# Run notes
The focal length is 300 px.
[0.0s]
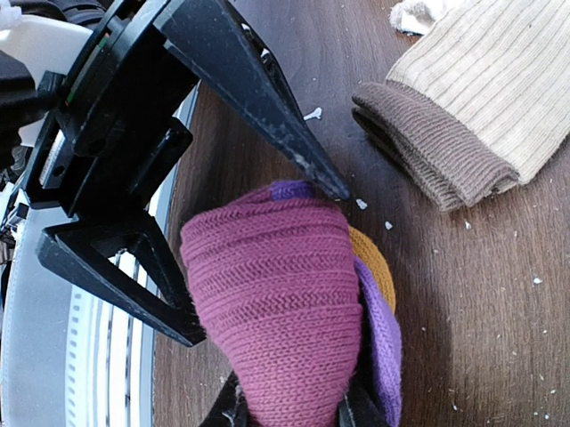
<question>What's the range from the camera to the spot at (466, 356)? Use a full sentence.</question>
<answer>The spot at (466, 356) sits 7.8 cm from the camera.</answer>
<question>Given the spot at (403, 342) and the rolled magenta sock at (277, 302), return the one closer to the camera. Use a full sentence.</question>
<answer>From the camera's viewpoint, the closer of the spot at (403, 342) and the rolled magenta sock at (277, 302) is the rolled magenta sock at (277, 302).</answer>
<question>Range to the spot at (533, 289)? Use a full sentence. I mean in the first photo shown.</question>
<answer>The camera is separated from the spot at (533, 289) by 7.3 cm.</answer>
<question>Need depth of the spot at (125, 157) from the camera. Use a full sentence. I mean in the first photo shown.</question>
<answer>Measured from the camera, the spot at (125, 157) is 11.1 cm away.</answer>
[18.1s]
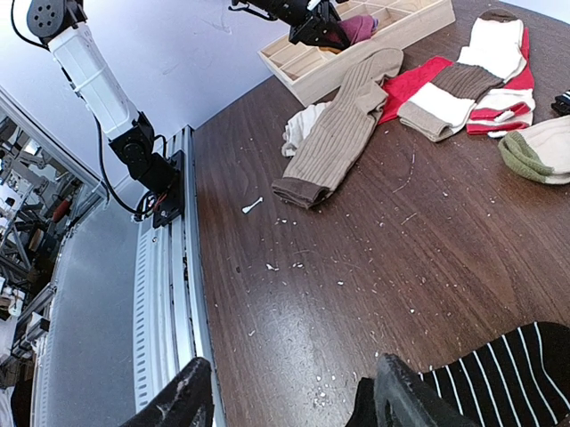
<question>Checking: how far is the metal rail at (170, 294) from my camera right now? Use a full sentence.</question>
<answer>Looking through the camera, the metal rail at (170, 294) is about 37.3 cm away.</answer>
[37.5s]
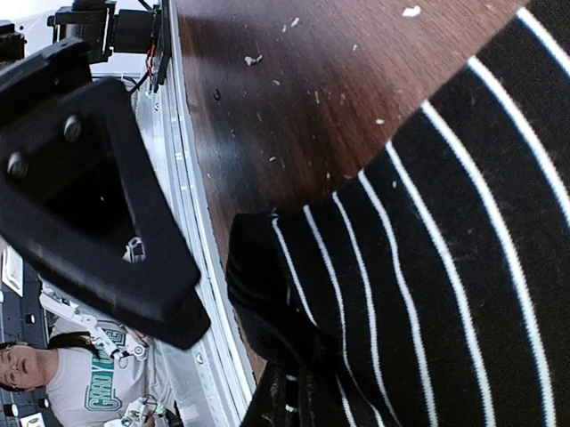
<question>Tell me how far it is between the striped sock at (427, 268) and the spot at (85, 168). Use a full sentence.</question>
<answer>Between the striped sock at (427, 268) and the spot at (85, 168), the distance is 10.2 cm.</answer>
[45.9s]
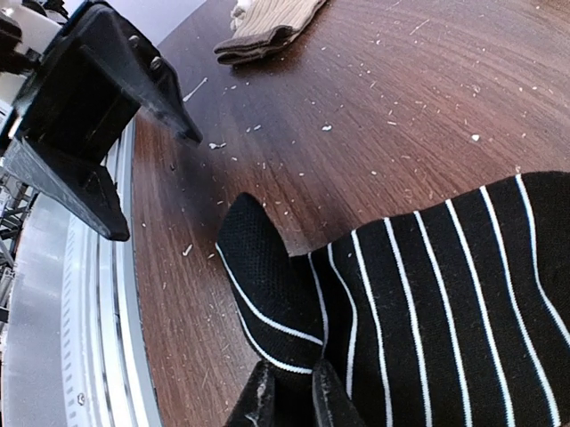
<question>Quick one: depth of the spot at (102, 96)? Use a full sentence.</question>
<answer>The distance between the camera and the spot at (102, 96) comes out to 13.6 cm.</answer>
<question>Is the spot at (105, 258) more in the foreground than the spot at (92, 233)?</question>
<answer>Yep.</answer>
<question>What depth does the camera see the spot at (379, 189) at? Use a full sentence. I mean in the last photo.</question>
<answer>The depth of the spot at (379, 189) is 11.7 cm.</answer>
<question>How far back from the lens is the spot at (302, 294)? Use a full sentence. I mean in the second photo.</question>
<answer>From the lens, the spot at (302, 294) is about 28.2 cm away.</answer>
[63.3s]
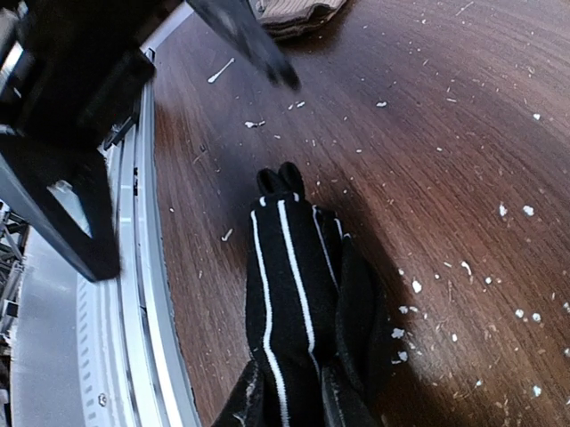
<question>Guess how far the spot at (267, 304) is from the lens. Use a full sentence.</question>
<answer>The spot at (267, 304) appears at a camera distance of 8.5 cm.</answer>
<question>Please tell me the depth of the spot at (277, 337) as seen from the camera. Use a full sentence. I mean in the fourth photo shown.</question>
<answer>The estimated depth of the spot at (277, 337) from the camera is 8.0 cm.</answer>
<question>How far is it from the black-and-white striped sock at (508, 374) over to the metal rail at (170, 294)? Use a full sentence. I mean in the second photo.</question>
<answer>The straight-line distance between the black-and-white striped sock at (508, 374) and the metal rail at (170, 294) is 38.3 cm.</answer>
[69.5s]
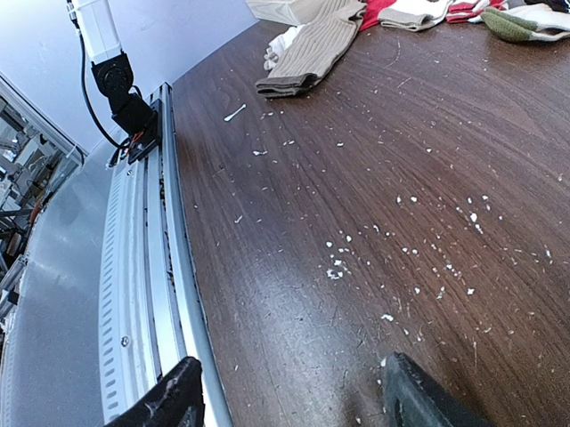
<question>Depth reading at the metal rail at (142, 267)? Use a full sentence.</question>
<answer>Looking through the camera, the metal rail at (142, 267) is about 27.4 cm away.</answer>
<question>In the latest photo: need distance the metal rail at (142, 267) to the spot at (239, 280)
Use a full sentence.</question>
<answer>The distance from the metal rail at (142, 267) to the spot at (239, 280) is 12.8 cm.</answer>
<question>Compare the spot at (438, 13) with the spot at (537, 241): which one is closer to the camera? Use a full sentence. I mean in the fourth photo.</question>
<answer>Of the spot at (438, 13) and the spot at (537, 241), the one in front from the camera's view is the spot at (537, 241).</answer>
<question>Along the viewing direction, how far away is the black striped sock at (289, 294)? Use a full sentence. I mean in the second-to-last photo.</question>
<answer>Looking through the camera, the black striped sock at (289, 294) is about 8.4 cm away.</answer>
